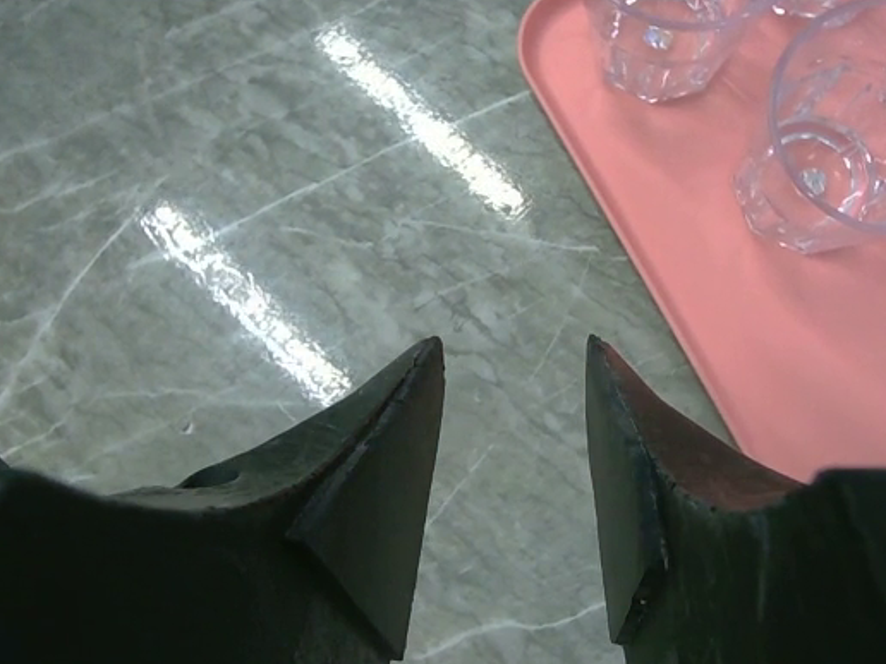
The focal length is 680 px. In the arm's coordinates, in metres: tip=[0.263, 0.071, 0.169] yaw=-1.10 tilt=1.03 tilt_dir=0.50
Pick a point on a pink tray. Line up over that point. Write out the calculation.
Pink tray: pixel (878, 354)
Where the gripper would land: (543, 367)
Offset right in the image ≈ 0.149 m
Offset up in the image ≈ 0.006 m
Image right, in the arm's axes = (cos(yaw), sin(yaw)) = (cos(-1.10), sin(-1.10)) = (0.454, -0.891)
Image up, in the arm's axes = (-sin(yaw), cos(yaw)) = (0.891, 0.454)
Move = offset right × image right + offset up × image up = 0.149 × (0.454, -0.891) + 0.006 × (0.891, 0.454) = (0.073, -0.130) m
Goal = tip + move = (0.263, 0.071) + (0.073, -0.130) = (0.336, -0.059) m
Distance to move = √(0.073² + (-0.130)²) = 0.149 m
Lined up before moving (within 0.02 m)? 0.149 ≥ 0.02, so no
